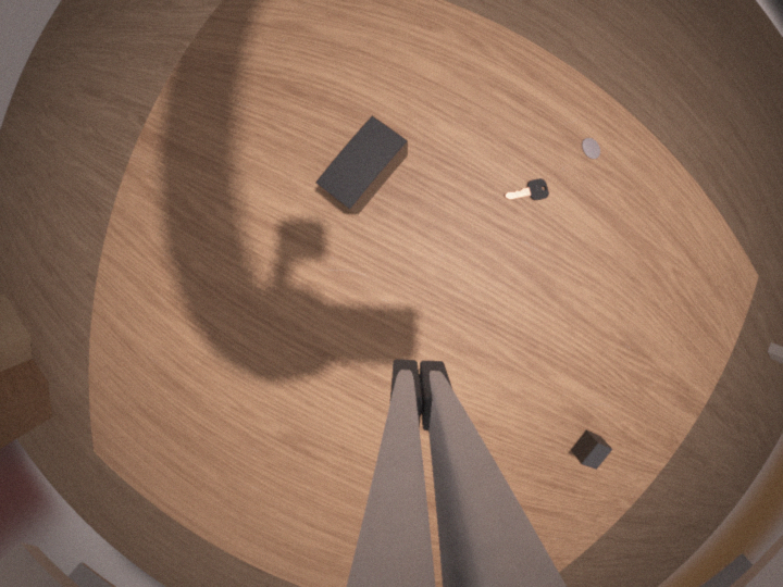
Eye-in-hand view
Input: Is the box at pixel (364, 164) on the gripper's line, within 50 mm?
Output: no
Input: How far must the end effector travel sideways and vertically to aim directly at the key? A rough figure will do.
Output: Move the gripper 103 mm right and 107 mm up.
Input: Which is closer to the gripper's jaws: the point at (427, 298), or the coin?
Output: The point at (427, 298) — that one's closer.
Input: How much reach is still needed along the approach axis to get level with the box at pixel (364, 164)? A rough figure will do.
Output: Approx. 81 mm.
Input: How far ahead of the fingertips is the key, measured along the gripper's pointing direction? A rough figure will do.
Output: Around 118 mm forward.
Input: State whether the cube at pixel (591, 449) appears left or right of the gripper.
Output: For the cube at pixel (591, 449), it's right.
